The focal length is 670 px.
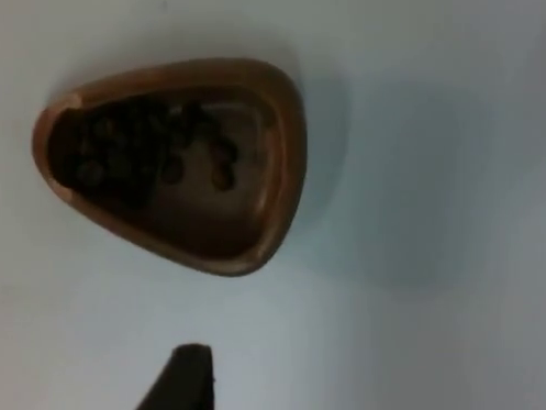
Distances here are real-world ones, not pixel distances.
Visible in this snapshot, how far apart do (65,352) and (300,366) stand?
0.091m

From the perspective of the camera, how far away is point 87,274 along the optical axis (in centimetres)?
25.2

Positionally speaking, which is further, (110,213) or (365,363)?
(365,363)

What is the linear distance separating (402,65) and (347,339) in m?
0.103

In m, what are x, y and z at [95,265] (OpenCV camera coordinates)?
(-0.068, 0.023, 0.252)

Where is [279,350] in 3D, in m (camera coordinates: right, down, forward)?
(0.002, 0.056, 0.257)

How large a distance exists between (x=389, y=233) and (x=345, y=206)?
19mm

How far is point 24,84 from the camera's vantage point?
0.796 ft

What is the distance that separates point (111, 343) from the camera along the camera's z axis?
10.08 inches

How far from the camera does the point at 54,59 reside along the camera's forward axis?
0.242 metres

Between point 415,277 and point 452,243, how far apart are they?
0.018 m

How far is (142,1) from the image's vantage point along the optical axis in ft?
0.784

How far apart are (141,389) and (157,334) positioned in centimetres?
2.3

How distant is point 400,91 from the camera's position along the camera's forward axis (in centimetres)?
24.4

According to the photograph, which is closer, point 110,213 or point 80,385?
point 110,213

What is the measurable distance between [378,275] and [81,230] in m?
0.113

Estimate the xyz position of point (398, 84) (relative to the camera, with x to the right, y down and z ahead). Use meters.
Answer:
(0.045, -0.043, 0.244)

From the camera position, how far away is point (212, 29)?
24.1 centimetres

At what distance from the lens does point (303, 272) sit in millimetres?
253

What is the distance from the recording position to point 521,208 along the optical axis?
0.820 ft
